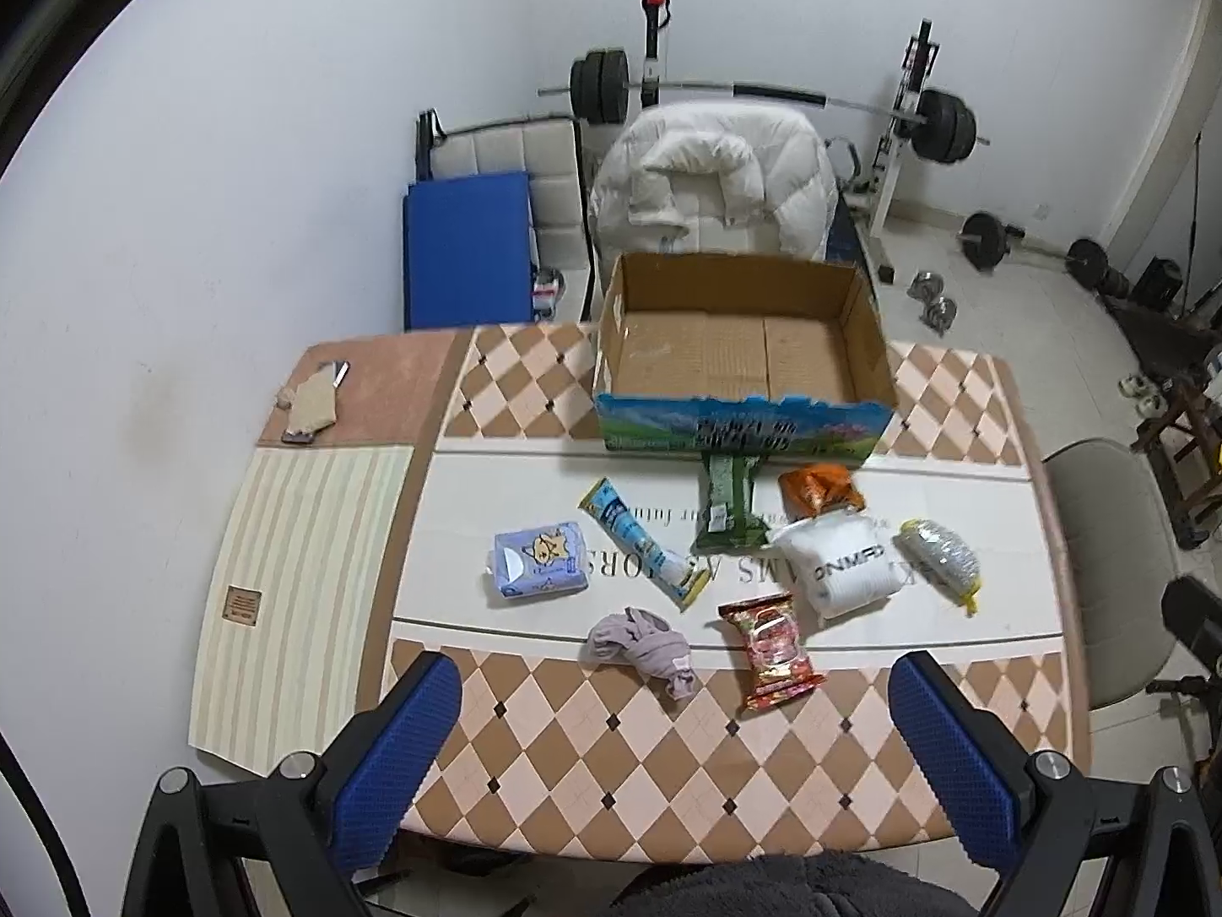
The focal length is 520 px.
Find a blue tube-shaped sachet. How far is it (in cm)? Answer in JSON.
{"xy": [643, 543], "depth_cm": 54.1}
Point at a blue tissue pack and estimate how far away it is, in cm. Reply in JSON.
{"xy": [538, 560], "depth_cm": 53.5}
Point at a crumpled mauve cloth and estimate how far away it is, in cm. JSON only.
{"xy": [643, 648], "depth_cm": 48.4}
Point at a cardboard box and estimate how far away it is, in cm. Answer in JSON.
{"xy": [743, 429], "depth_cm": 56.8}
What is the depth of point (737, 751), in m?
0.470
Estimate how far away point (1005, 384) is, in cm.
69.3
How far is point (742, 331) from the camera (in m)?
0.706
